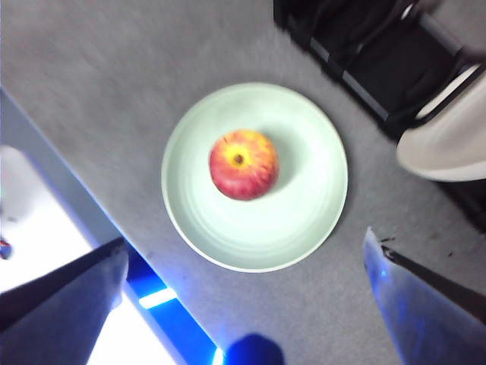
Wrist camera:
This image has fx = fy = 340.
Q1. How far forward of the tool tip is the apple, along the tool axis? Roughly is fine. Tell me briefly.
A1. Something like 19 cm.

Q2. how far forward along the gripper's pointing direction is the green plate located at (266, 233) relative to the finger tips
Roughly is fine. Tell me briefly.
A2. Approx. 21 cm.

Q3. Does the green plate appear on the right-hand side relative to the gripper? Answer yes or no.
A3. yes

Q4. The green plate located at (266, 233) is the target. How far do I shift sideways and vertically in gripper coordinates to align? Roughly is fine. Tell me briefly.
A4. You'd move 2 cm right and 12 cm down.

